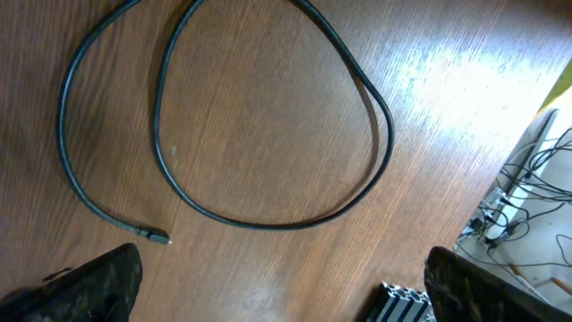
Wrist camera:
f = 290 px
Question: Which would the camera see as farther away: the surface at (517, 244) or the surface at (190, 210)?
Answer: The surface at (517, 244)

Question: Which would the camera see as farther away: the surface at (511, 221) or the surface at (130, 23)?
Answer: The surface at (511, 221)

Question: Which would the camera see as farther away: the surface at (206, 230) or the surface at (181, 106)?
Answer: The surface at (206, 230)

